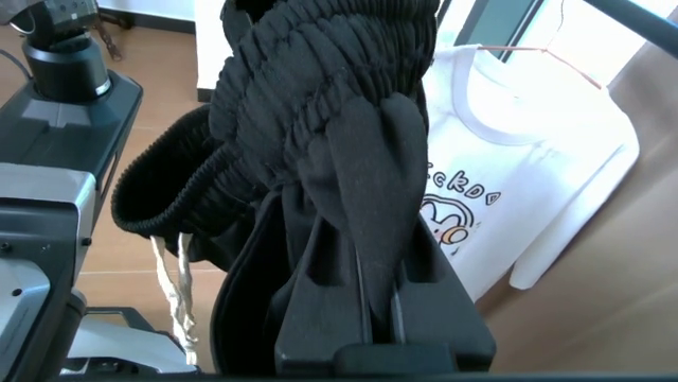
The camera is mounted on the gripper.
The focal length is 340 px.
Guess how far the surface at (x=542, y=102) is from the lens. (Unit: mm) The depth is 506 mm.
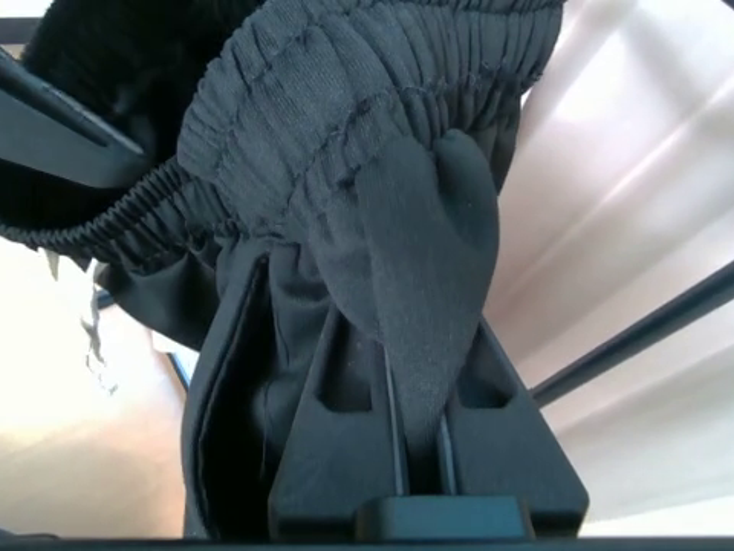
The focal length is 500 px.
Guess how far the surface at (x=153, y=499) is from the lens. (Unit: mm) The depth is 1033 mm.
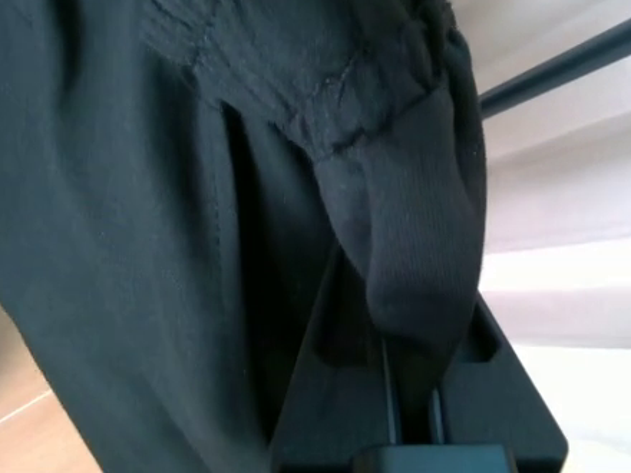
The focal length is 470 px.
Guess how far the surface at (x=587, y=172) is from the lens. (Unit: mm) The depth is 534 mm.
